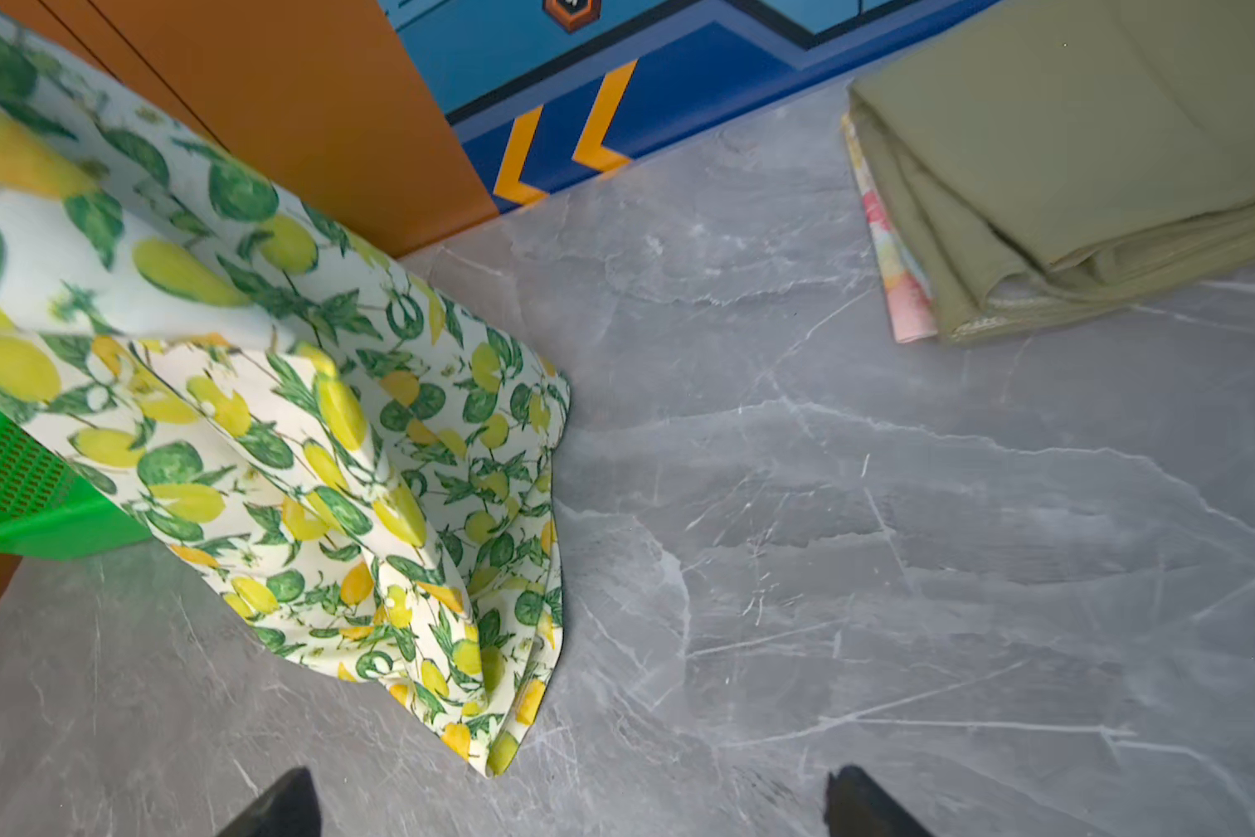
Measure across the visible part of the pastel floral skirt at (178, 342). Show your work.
Actual size ≈ 12.7 cm
Edge pixels: (89, 479), (280, 188)
Apparent size = √((280 - 89)² + (479 - 188)²) = 348 px
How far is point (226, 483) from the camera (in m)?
0.23
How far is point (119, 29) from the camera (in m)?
0.44
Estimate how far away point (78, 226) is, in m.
0.13
